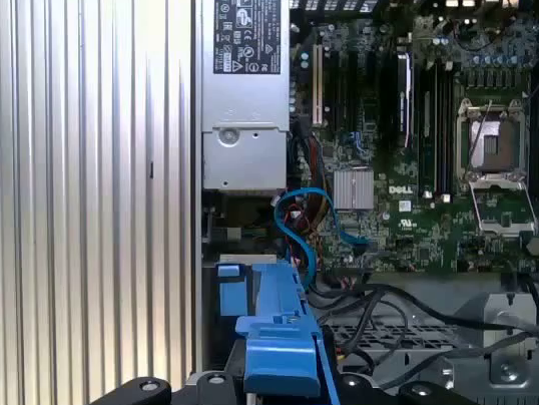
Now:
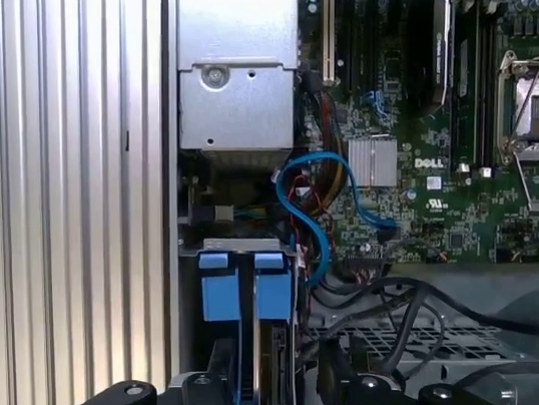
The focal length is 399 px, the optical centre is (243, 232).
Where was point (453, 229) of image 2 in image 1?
[421, 244]
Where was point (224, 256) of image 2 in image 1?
[236, 267]
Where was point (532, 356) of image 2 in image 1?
[477, 346]
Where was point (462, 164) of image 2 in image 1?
[426, 192]
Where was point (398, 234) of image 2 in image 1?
[374, 248]
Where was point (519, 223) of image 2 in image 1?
[475, 239]
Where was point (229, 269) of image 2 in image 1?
[240, 276]
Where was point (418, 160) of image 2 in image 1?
[391, 187]
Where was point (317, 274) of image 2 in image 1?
[306, 281]
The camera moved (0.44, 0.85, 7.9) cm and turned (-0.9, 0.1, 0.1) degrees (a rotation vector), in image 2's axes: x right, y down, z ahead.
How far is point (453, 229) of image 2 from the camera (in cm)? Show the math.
In image 1: (421, 244)
Lens distortion: small
Corrected for the turn = (421, 244) rotated by (0.9, -0.1, -0.1) degrees = (420, 237)
Shift in x = 420 - 453 = -33 px
Pixels from centre = 420 - 243 = 177 px
Depth = (focal length · move right - pixels from centre · move ahead) / shift = (399 · 0.44 - 177 · 7.9) / (-33) = (175.56 - 1398.3) / (-33) = -1222.74 / (-33) = 37.1 cm
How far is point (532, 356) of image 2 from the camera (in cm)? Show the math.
In image 1: (477, 346)
Lens distortion: small
Corrected for the turn = (477, 346) rotated by (0.9, -0.1, -0.1) degrees = (475, 339)
Shift in x = 475 - 532 = -57 px
Pixels from centre = 475 - 243 = 232 px
Depth = (focal length · move right - pixels from centre · move ahead) / shift = (399 · 0.44 - 232 · 7.9) / (-57) = (175.56 - 1832.8) / (-57) = -1657.24 / (-57) = 29.1 cm
